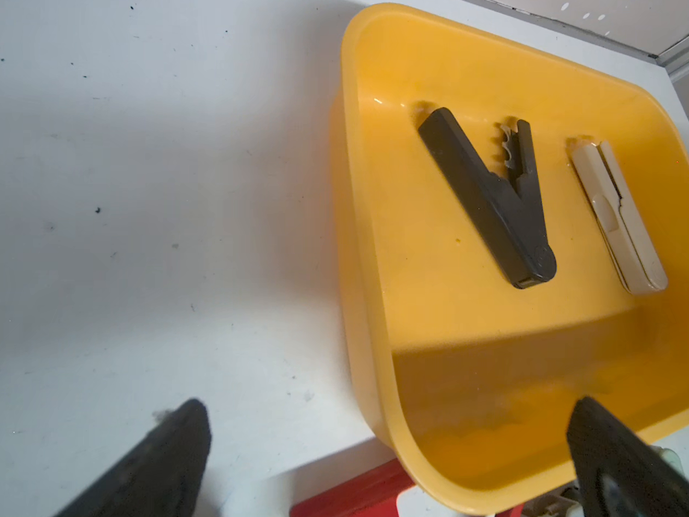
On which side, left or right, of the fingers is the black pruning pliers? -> right
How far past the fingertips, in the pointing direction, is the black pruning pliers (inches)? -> Still 6.9 inches.
